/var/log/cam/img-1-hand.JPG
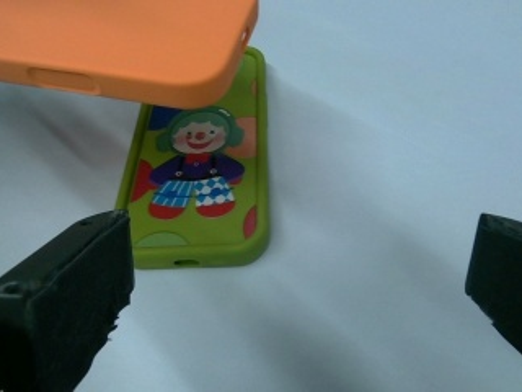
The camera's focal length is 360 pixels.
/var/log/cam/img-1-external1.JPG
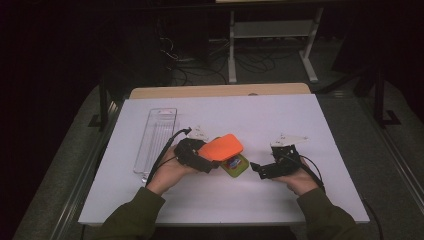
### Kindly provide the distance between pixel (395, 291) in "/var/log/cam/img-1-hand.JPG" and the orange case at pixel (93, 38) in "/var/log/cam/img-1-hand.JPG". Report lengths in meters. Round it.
Roughly 0.15 m.

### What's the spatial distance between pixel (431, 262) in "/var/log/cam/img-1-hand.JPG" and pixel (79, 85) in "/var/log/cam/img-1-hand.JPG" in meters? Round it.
Roughly 0.16 m.

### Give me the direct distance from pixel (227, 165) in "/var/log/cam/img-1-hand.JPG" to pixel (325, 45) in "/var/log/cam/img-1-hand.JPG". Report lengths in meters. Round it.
Roughly 0.13 m.

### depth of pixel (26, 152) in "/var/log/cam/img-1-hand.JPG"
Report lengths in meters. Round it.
Roughly 0.22 m.

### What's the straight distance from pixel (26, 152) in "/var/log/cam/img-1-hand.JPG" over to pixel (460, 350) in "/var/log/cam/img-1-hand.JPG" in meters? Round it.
Roughly 0.25 m.

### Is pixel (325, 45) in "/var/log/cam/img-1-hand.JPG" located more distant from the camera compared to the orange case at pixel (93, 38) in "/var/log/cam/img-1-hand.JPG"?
Yes.

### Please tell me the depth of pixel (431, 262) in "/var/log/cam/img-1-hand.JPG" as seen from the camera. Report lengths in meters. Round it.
Roughly 0.16 m.

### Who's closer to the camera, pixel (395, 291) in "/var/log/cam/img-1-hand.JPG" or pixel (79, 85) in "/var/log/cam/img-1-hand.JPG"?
Pixel (79, 85) in "/var/log/cam/img-1-hand.JPG".

